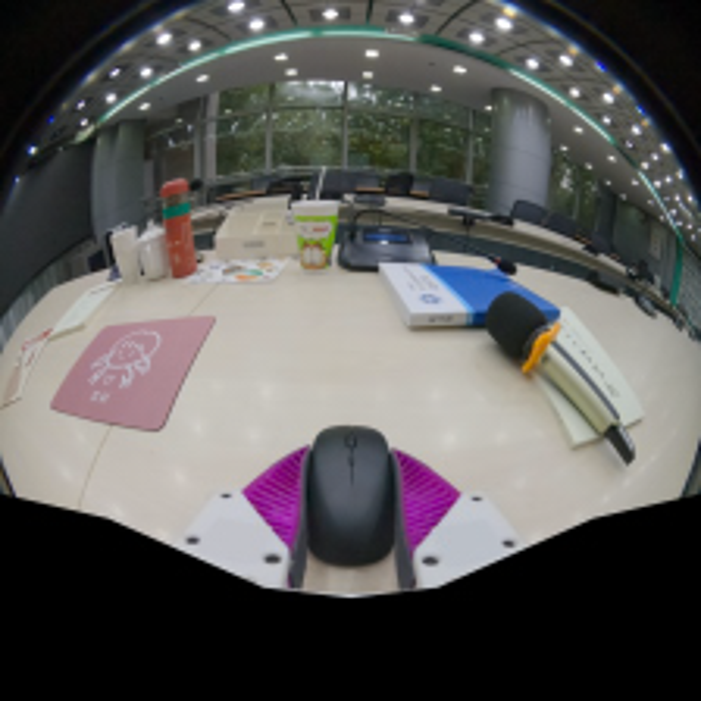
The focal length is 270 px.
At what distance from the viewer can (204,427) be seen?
214 millimetres

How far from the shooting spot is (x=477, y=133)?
3680 millimetres

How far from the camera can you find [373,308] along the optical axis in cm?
40.0

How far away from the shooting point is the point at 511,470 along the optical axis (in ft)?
0.606

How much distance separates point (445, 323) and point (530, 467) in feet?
0.718

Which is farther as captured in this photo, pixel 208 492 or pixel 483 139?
pixel 483 139

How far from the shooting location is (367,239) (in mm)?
554

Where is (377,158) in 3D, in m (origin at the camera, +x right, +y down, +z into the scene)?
(0.481, -3.527, 4.121)

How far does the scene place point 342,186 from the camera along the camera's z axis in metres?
2.416

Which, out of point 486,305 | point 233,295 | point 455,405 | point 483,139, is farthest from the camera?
point 483,139

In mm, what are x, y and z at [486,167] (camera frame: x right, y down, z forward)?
(2774, -3726, 4124)

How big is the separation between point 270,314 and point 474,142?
595.4 cm

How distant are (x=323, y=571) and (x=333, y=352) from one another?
0.228 metres

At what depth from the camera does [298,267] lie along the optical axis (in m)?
0.540

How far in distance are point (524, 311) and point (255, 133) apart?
534.2 centimetres

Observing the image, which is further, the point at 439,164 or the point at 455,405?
the point at 439,164

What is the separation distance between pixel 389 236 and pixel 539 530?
0.584 metres

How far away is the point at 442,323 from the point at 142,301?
549 millimetres

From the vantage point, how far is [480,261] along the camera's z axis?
0.665 metres

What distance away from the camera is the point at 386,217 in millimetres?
1503

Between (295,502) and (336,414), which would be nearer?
(295,502)

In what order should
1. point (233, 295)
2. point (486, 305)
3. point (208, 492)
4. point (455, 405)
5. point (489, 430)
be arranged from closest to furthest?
point (208, 492) → point (489, 430) → point (455, 405) → point (486, 305) → point (233, 295)

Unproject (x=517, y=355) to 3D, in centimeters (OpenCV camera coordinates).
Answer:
(19.8, 0.7, 28.2)
